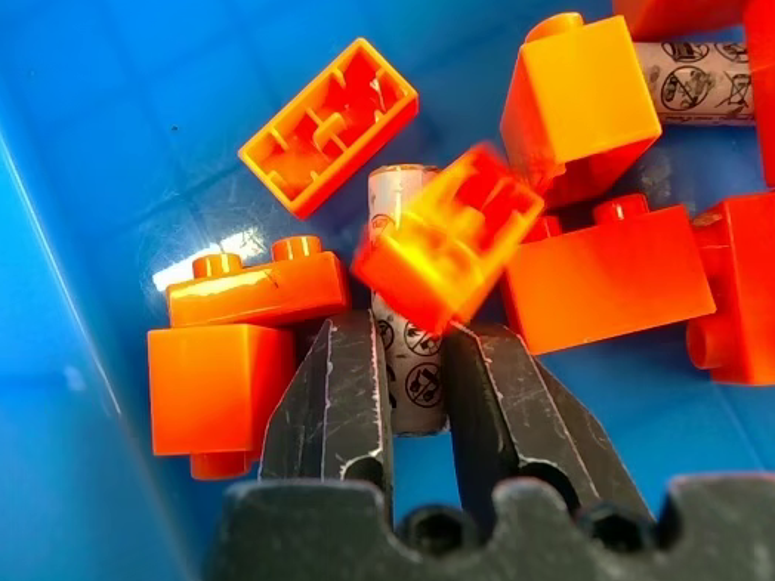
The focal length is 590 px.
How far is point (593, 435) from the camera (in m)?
0.072
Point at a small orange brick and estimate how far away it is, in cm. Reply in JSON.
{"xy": [450, 238], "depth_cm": 8.1}
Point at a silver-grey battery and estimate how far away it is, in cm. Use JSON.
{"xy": [413, 362], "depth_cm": 10.7}
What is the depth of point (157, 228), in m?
0.116
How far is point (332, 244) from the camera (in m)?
0.113
